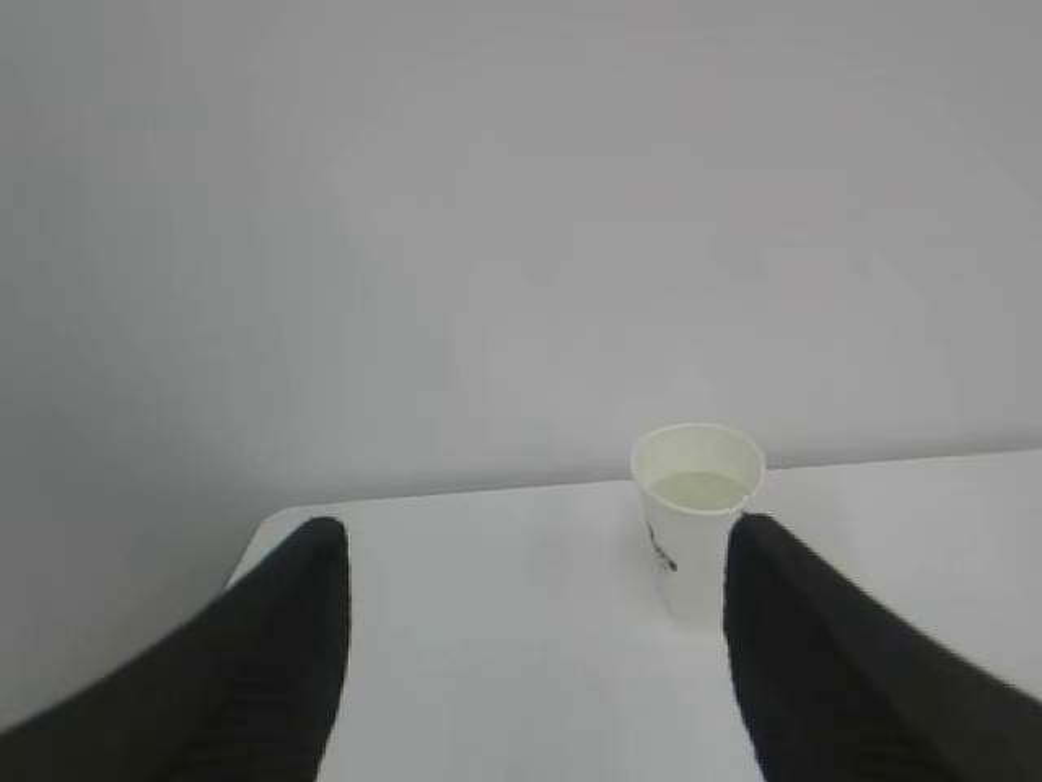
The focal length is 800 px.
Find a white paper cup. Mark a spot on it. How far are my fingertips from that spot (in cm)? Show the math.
Where the fingertips would meet: at (536, 575), depth ~ 12.0 cm
White paper cup: at (689, 536), depth ~ 46.3 cm
Ahead = object depth - fingertip depth = 46.3 - 12.0 = 34.3 cm
Right of the fingertips ~ 9.5 cm
Down from the fingertips ~ 6.8 cm
Distance = sqrt(ahead**2 + right**2 + down**2) = sqrt(34.3**2 + 9.5**2 + 6.8**2) = 36.2 cm
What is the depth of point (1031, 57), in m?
0.487
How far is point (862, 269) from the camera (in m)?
0.569
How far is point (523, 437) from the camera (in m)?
0.671
